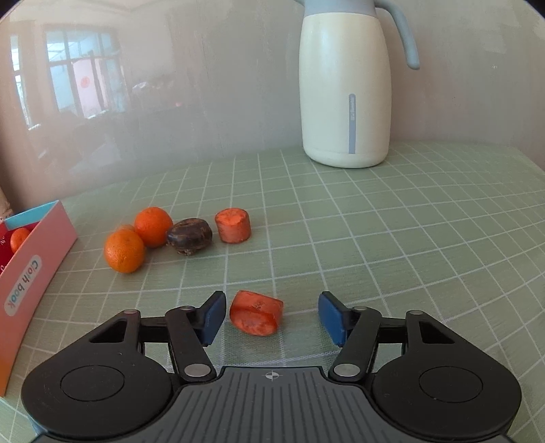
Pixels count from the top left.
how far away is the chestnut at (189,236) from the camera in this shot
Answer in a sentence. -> The depth is 20.0 centimetres.
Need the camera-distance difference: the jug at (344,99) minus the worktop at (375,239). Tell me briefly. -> By about 5.2 centimetres.
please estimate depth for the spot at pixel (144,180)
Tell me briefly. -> Maybe 36.1 centimetres.
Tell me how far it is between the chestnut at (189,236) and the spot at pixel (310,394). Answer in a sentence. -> It's about 17.1 centimetres.
